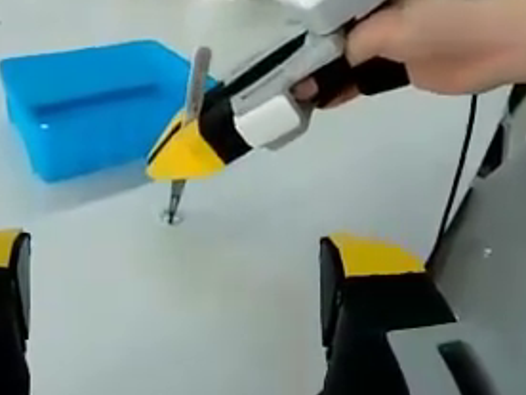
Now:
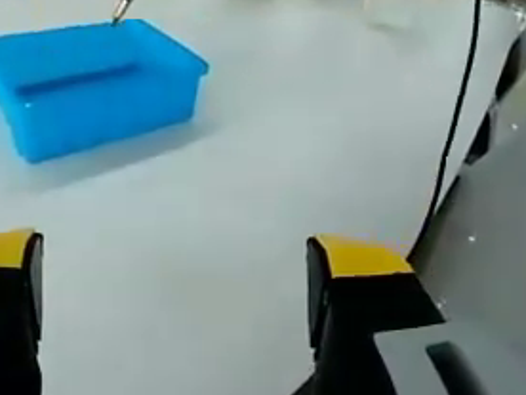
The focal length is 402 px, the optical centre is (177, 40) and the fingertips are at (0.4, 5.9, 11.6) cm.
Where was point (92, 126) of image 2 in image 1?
[108, 146]
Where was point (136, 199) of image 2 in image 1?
[152, 217]
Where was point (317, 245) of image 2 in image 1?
[330, 244]
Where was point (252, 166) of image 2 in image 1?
[267, 184]
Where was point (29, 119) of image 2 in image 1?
[45, 139]
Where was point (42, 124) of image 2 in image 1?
[59, 145]
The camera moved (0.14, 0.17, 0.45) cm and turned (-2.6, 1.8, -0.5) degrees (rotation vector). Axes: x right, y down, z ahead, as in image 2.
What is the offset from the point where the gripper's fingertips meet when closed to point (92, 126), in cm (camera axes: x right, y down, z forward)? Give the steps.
Same point in image 1: (108, 146)
Lens distortion: small
Corrected for the turn = (108, 146) rotated by (2.6, -1.8, 0.5) degrees = (95, 127)
Parallax in x = 95 − 92 = 3 px, too small to triangulate
Depth ≈ 29.1 cm
Right of the camera ≈ -6.4 cm
Down from the camera ≈ 6.4 cm
Offset = (right, down, depth) − fingertips = (-6.4, 6.4, 29.1) − (0.4, 5.9, 11.6) = (-6.8, 0.5, 17.5) cm
Between the fingers? no
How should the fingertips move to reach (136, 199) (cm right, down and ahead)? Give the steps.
Same point in image 1: (152, 217)
Lens distortion: too large to triangulate
Depth ≈ 25.8 cm
Right of the camera ≈ -2.8 cm
Down from the camera ≈ 10.8 cm
Offset = (right, down, depth) − fingertips = (-2.8, 10.8, 25.8) − (0.4, 5.9, 11.6) = (-3.2, 4.9, 14.2) cm
Between the fingers? no
